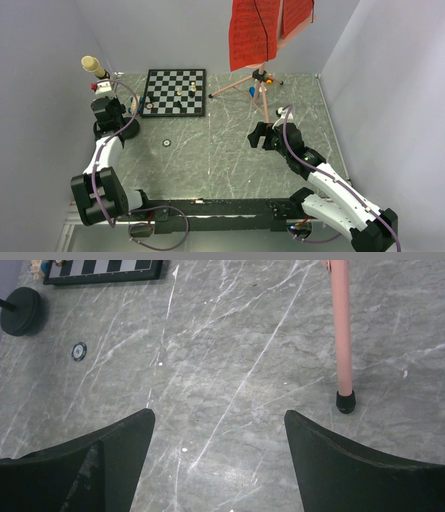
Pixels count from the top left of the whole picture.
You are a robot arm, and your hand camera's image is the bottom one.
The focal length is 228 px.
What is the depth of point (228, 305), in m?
0.34
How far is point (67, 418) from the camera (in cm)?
43.7
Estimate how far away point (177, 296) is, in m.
0.38
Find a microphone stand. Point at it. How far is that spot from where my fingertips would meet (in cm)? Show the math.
Where the fingertips would meet: at (218, 413), depth ≈ 14.9 cm
Microphone stand: at (21, 311), depth ≈ 50.1 cm
Forward = object depth - fingertip depth = 50.1 - 14.9 = 35.2 cm
Right of the fingertips ≈ -45.1 cm
Down from the fingertips ≈ -18.0 cm
Distance = √(forward² + right² + down²) = √(35.2² + (-45.1)² + (-18.0)²) = 60.0 cm
